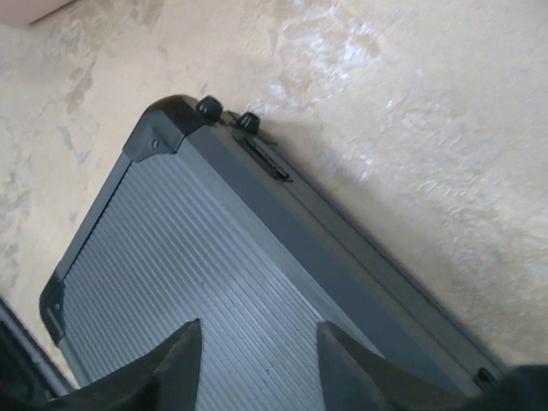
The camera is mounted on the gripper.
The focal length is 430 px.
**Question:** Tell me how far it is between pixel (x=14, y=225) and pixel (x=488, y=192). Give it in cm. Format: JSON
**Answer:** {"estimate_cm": 57.4}

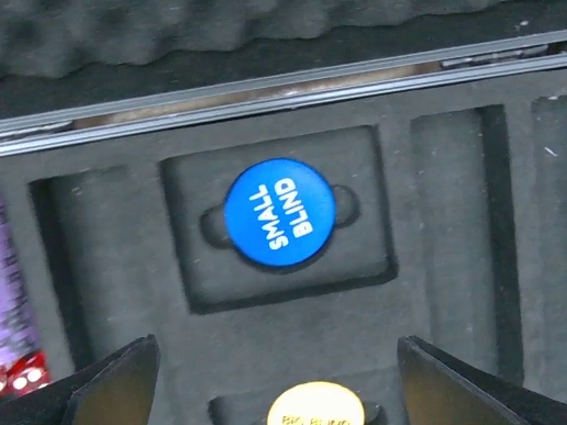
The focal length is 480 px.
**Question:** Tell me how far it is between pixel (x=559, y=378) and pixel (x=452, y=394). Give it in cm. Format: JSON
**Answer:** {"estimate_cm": 19.6}

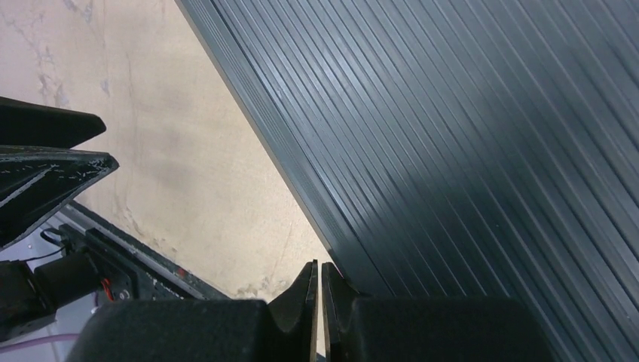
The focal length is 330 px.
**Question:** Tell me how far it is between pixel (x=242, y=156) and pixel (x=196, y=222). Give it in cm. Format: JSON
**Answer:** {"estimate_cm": 10.6}

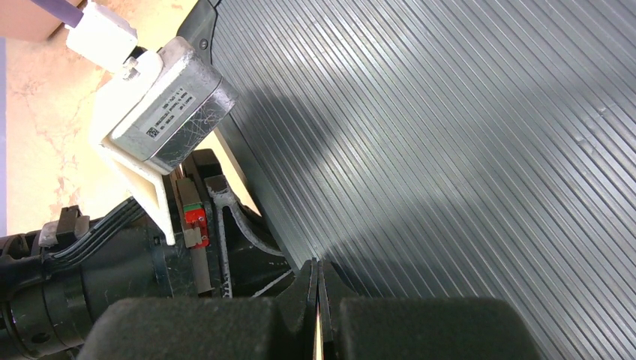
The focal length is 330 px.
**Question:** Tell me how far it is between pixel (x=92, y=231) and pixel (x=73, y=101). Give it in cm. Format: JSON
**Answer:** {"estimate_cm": 39.6}

